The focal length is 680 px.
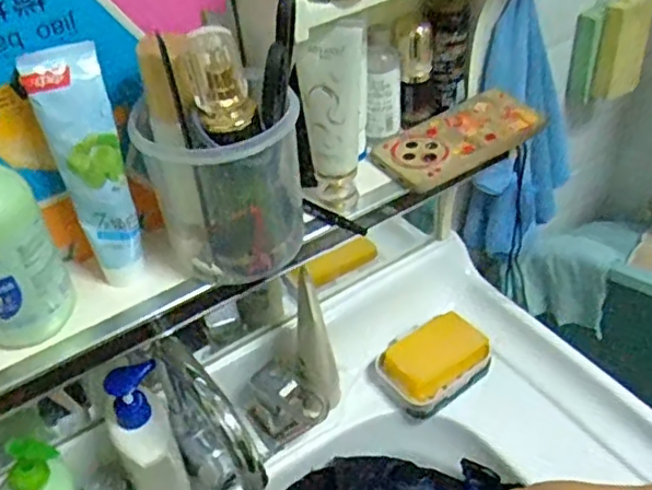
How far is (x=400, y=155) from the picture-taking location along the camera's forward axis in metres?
0.637

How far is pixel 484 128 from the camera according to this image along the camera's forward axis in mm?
661

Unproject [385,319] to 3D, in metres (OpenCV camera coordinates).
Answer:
(0.072, 0.090, 0.819)

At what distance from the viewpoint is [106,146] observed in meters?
0.482

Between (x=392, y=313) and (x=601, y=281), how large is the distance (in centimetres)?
27.3

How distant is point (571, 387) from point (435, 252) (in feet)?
0.723

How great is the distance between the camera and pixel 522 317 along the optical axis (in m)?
0.819

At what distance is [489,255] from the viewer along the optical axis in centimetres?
89.0

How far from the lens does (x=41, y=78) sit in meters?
0.448

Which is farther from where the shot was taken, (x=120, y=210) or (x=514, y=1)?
(x=514, y=1)

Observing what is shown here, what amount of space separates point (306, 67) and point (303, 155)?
0.095 m

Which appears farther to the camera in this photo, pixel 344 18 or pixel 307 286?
pixel 307 286

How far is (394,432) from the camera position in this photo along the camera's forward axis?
2.544 feet

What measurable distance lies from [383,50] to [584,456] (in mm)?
465

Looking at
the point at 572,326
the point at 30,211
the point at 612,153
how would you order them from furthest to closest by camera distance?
the point at 612,153
the point at 572,326
the point at 30,211

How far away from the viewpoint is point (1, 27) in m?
0.442

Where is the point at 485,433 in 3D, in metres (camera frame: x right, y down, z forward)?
(0.177, 0.210, 0.759)

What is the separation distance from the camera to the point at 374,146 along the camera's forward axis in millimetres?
657

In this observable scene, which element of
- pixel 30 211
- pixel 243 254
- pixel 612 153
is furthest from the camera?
pixel 612 153

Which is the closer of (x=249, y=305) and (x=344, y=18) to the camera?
(x=344, y=18)

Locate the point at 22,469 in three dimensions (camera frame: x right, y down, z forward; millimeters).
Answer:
(-253, 187, 568)

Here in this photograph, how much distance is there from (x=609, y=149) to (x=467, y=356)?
461mm

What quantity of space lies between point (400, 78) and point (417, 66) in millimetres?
22
